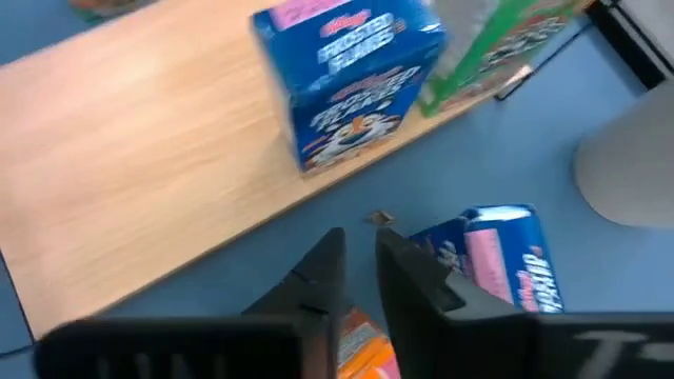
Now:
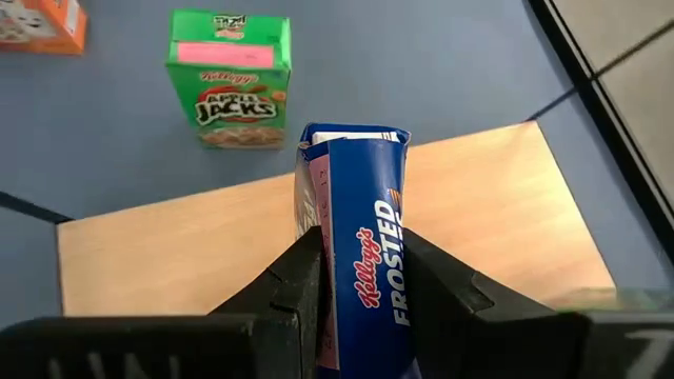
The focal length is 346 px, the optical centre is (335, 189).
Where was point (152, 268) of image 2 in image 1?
[38, 122]
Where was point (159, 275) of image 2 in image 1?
[46, 126]
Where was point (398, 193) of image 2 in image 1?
moved
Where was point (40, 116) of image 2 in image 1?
out of view
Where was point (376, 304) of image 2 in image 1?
moved
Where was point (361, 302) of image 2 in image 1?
moved
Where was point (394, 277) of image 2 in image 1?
moved
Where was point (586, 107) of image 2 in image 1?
out of view
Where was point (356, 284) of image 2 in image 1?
moved
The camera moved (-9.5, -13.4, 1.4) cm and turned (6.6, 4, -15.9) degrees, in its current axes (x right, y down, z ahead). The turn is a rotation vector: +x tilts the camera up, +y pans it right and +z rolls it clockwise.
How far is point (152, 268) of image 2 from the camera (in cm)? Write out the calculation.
Same point in image 1: (38, 122)
Lens distortion: small
Corrected for the turn = (38, 122) rotated by (-6.6, -4, 15.9) degrees = (30, 75)
Disparity in y = 75 - 268 = -193 px
Pixels from centre = 75 - 189 = -114 px
Depth = (focal length · move down - pixels from centre · move ahead) / disparity = (346 · (-13.4) - (-114) · 1.4) / (-193) = (-4636.4 - (-159.6)) / (-193) = -4476.8 / (-193) = 23.2 cm
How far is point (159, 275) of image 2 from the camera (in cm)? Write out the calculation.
Same point in image 1: (46, 126)
Lens distortion: small
Corrected for the turn = (46, 126) rotated by (-6.6, -4, 15.9) degrees = (36, 81)
Disparity in y = 81 - 275 = -194 px
Pixels from centre = 81 - 189 = -108 px
Depth = (focal length · move down - pixels from centre · move ahead) / disparity = (346 · (-13.4) - (-108) · 1.4) / (-194) = (-4636.4 - (-151.2)) / (-194) = -4485.2 / (-194) = 23.1 cm
